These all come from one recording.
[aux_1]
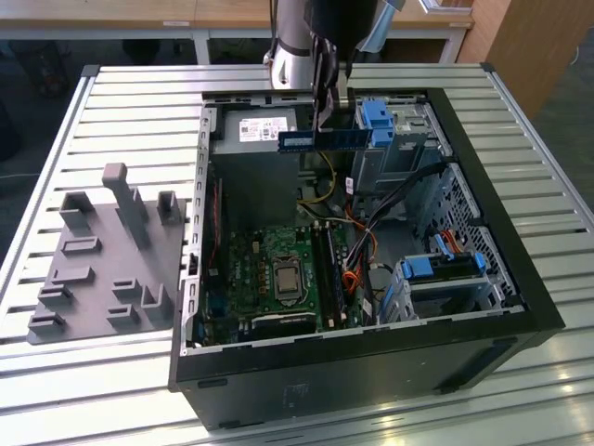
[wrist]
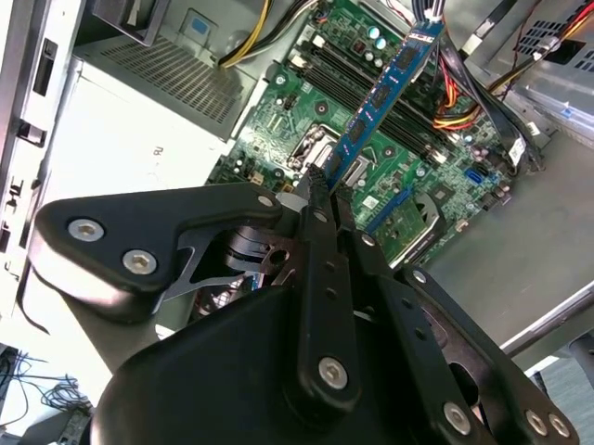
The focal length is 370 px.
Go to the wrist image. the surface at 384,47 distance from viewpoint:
11.4 inches
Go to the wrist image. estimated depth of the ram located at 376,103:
6.2 inches
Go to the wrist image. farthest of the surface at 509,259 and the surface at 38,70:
the surface at 509,259
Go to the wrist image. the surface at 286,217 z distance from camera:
4.9 inches
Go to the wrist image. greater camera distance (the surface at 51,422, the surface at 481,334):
the surface at 51,422
